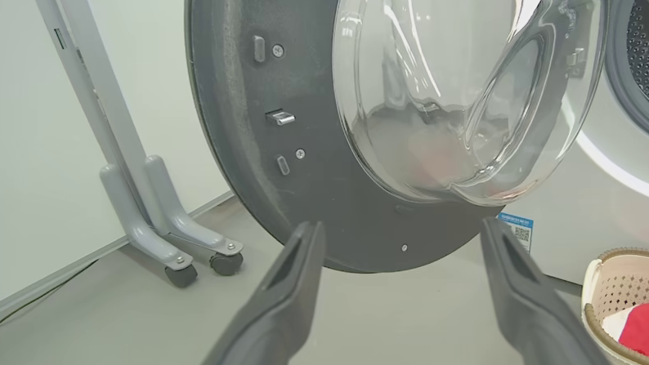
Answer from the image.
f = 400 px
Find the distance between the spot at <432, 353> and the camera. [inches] 22.7 inches
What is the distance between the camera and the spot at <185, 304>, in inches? 25.1 inches
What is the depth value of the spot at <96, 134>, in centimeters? 72.8 centimeters
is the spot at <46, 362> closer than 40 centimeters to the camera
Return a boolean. false
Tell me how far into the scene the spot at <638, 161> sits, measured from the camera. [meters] 0.496 meters
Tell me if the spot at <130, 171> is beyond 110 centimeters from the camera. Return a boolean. false
